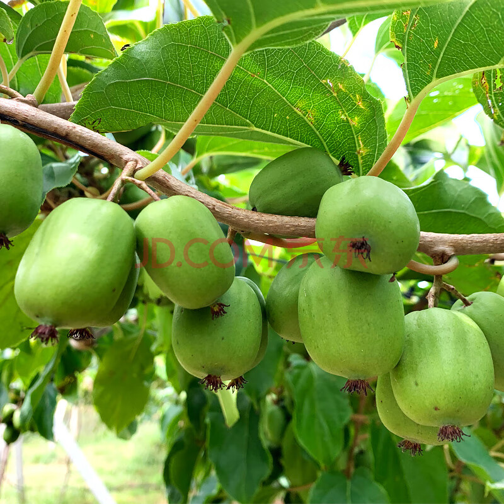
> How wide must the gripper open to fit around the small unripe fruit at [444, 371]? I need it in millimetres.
24mm
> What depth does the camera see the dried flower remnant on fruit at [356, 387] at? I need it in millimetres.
178mm
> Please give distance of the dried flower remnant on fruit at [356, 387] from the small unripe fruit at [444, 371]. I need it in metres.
0.022m
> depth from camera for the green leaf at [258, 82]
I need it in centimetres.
19.3cm
